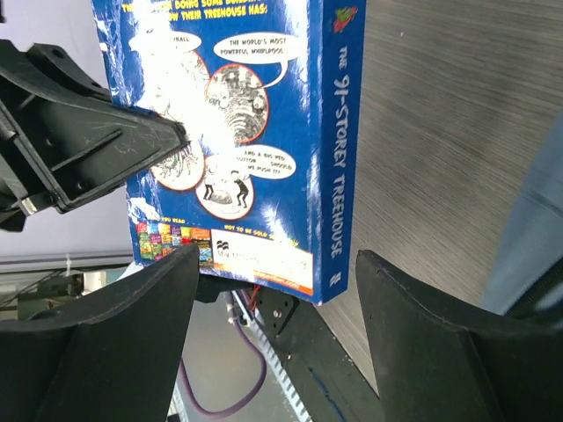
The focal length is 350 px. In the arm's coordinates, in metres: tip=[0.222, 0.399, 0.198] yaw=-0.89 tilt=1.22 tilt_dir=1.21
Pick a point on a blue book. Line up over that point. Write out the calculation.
Blue book: pixel (259, 76)
Spot straight below the gripper: (335, 250)
Offset right in the image ≈ -0.006 m
Offset up in the image ≈ 0.078 m
Image right, in the arm's axes = (cos(yaw), sin(yaw)) = (cos(-0.89), sin(-0.89)) = (0.629, -0.777)
Image up, in the arm's axes = (-sin(yaw), cos(yaw)) = (0.777, 0.629)
Move = offset right × image right + offset up × image up = -0.006 × (0.629, -0.777) + 0.078 × (0.777, 0.629) = (0.057, 0.054) m
Goal = tip + move = (0.222, 0.399) + (0.057, 0.054) = (0.279, 0.453) m
Length of the move = √(0.057² + 0.054²) = 0.079 m
Lined up to begin with (within 0.02 m)? 0.079 ≥ 0.02, so no
